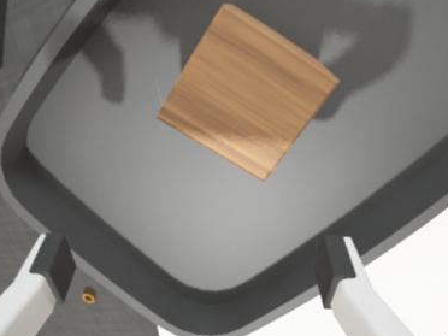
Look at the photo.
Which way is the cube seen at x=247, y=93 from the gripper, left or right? right
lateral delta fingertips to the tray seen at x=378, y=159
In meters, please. right 0.095 m
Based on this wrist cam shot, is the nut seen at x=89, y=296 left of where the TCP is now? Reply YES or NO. YES
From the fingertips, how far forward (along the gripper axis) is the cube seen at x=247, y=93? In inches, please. ~1.2 in
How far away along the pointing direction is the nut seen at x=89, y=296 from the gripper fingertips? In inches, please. ~2.7 in
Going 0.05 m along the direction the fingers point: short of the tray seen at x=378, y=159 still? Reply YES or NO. YES
